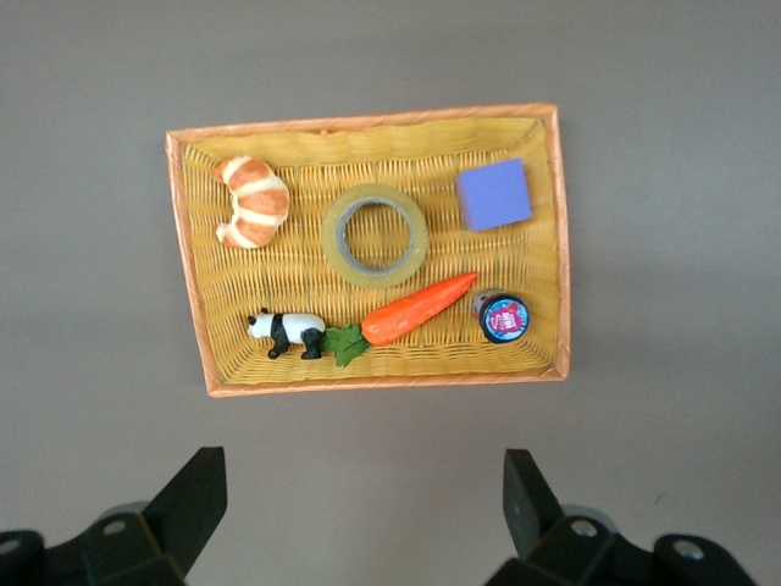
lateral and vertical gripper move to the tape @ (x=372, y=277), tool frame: 1 centimetre left, then 5 centimetres up
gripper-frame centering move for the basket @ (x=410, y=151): 3 centimetres right, then 19 centimetres up
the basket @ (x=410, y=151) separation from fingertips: 42 centimetres
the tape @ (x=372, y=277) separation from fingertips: 35 centimetres
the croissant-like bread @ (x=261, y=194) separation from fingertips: 39 centimetres
